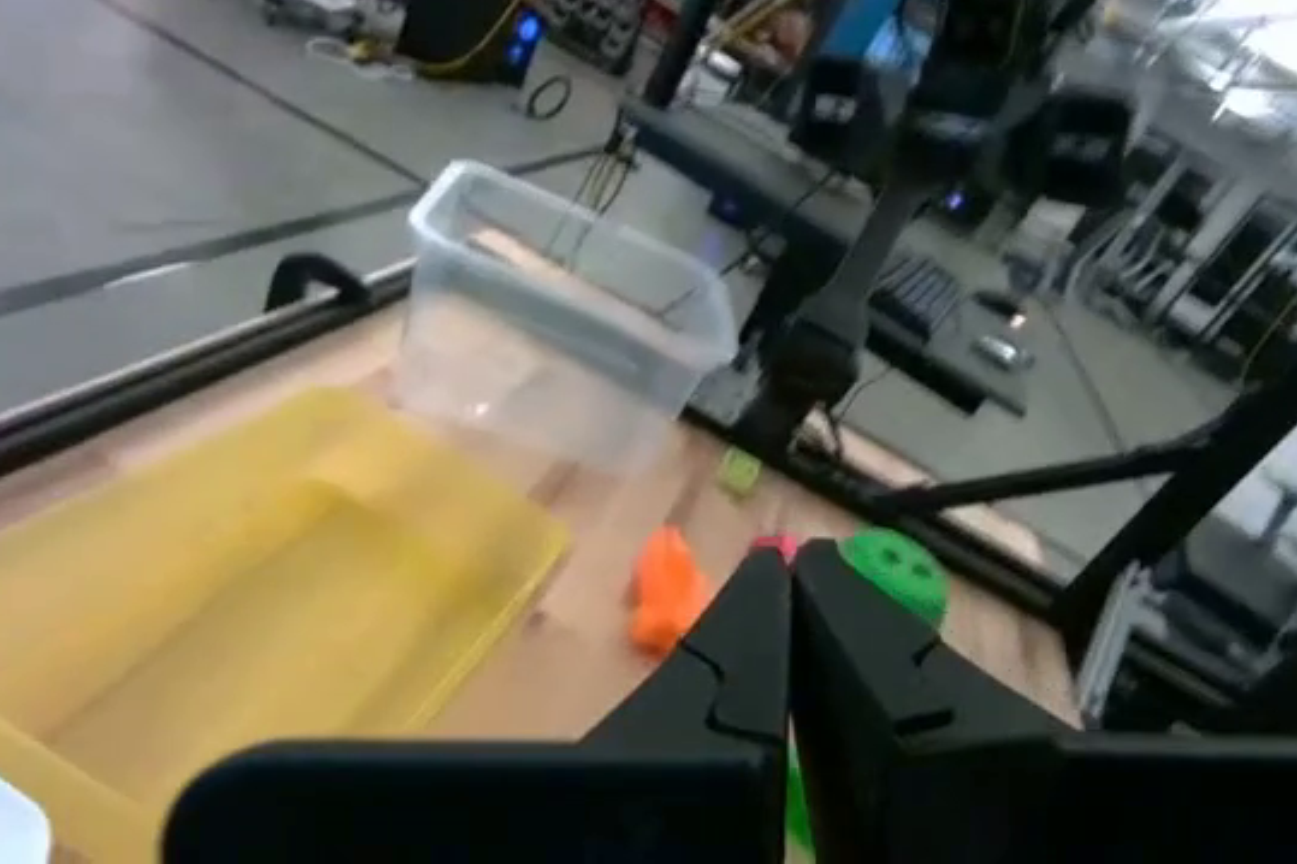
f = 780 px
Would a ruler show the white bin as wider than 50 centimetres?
No.
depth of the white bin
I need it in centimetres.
56.5
